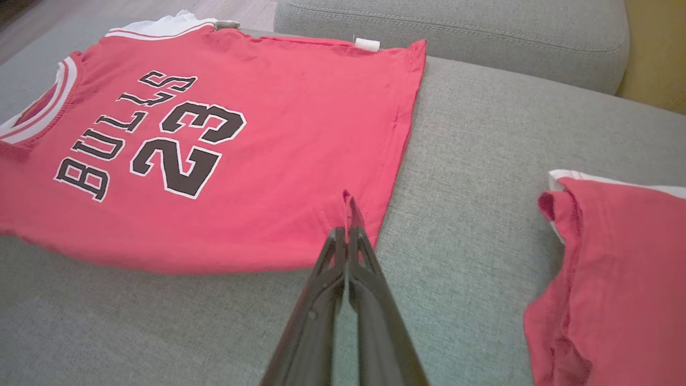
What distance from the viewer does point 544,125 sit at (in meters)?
0.221

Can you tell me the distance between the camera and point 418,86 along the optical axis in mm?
239

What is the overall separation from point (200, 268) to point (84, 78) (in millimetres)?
295

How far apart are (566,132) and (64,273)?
416mm

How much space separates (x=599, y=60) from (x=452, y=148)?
0.324m

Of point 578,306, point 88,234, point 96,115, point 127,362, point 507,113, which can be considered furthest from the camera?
point 96,115

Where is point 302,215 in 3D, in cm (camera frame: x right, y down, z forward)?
(-2.8, 0.1, 18.3)

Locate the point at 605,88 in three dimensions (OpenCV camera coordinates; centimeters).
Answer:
(36.7, -17.6, 35.3)

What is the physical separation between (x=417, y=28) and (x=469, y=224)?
332 millimetres

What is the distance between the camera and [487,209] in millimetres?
183

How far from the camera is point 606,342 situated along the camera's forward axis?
11.9 cm

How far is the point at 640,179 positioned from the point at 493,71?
0.536 feet

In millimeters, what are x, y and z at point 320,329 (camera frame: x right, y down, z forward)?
(-5, 28, 63)

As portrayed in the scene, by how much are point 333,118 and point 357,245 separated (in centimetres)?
16.5

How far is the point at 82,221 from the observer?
0.651 feet

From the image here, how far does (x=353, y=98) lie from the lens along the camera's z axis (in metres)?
0.240

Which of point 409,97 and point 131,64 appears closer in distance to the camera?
point 409,97

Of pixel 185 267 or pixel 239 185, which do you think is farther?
pixel 239 185

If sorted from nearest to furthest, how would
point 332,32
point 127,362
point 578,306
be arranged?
point 578,306, point 127,362, point 332,32

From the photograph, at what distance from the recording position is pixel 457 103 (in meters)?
0.236

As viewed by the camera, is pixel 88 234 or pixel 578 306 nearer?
pixel 578 306

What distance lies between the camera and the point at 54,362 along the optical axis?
169 millimetres

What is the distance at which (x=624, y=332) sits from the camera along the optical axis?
4.72 inches
